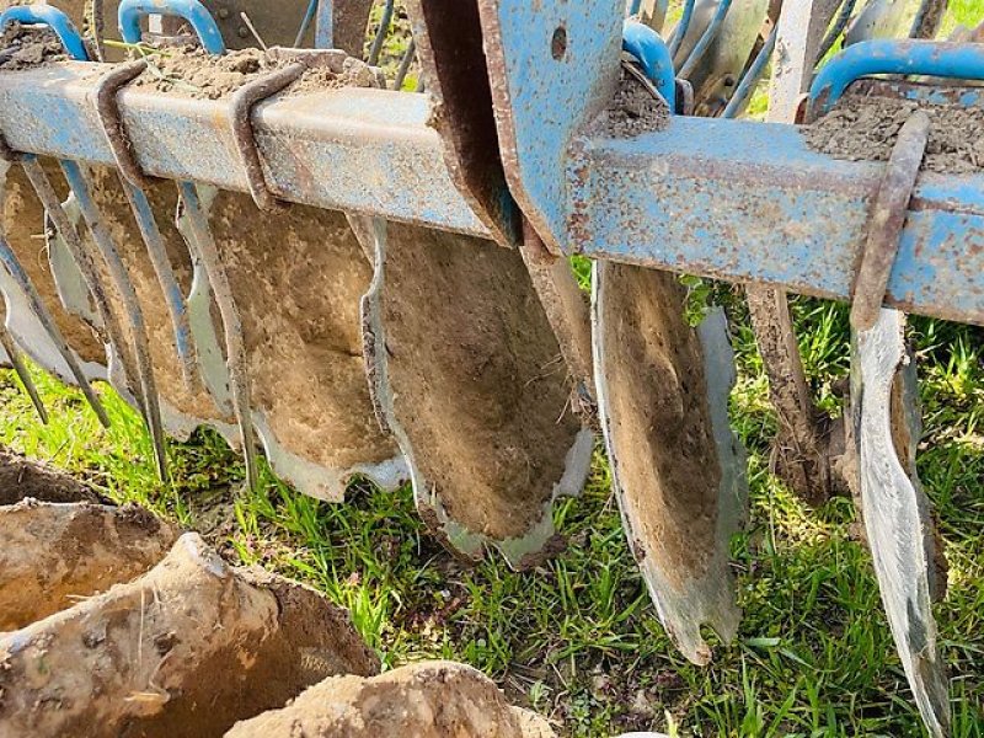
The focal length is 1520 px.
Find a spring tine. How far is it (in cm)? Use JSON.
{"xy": [128, 310], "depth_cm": 144.5}
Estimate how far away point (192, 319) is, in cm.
145.5
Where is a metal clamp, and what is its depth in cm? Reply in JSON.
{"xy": [888, 222], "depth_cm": 92.3}
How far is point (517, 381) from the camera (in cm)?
148.1
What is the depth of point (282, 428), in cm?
154.9
